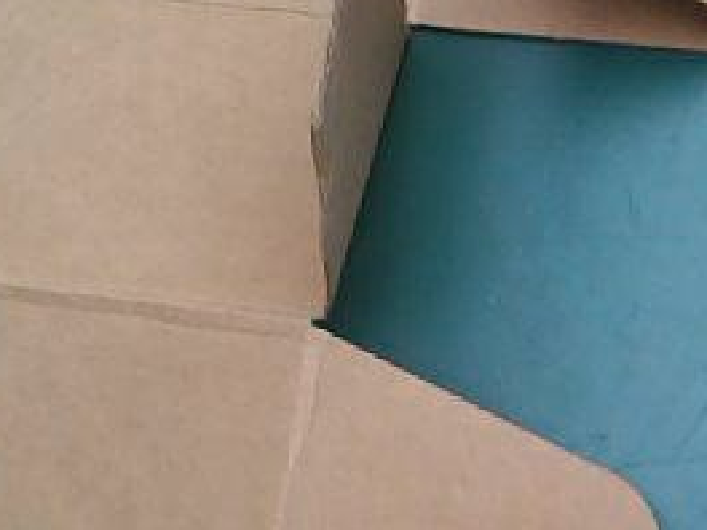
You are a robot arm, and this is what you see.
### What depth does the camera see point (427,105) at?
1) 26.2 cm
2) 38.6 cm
2

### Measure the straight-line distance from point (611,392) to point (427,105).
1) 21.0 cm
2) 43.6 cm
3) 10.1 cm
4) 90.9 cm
3

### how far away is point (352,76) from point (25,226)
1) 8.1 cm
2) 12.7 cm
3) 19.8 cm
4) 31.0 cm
2

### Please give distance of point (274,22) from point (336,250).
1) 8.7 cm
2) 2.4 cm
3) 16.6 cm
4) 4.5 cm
1

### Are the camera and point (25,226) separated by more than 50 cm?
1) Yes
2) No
2

